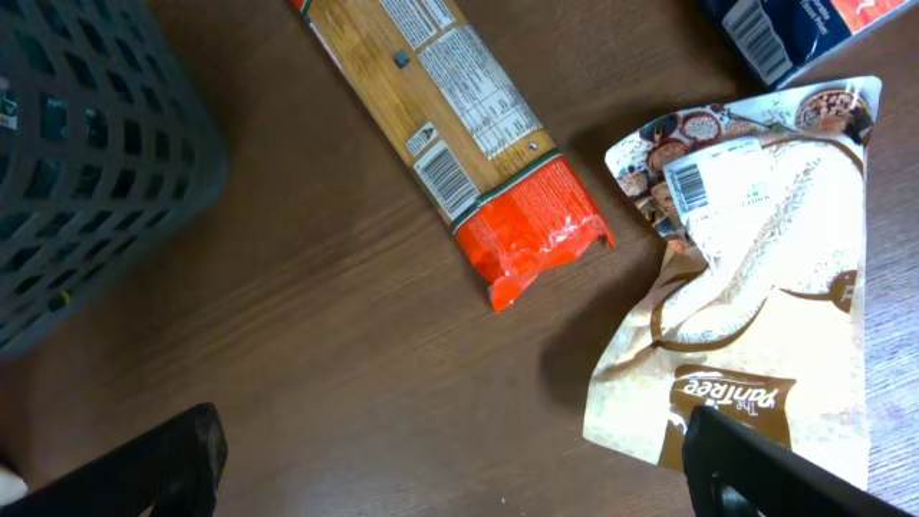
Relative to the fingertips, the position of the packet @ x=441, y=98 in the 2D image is higher.
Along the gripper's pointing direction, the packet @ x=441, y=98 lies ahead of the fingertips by 22.9 centimetres.
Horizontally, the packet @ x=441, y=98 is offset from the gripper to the left.
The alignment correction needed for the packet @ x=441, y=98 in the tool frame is 1.0 centimetres to the left and 4.2 centimetres up.
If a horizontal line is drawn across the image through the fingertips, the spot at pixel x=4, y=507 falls below it.
